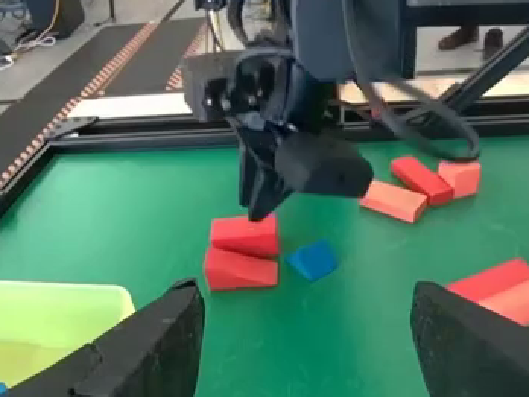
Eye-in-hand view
how far is the small blue block at (309, 260) away from the gripper tips
(Unit: cm)
Answer:
approx. 33.3 centimetres
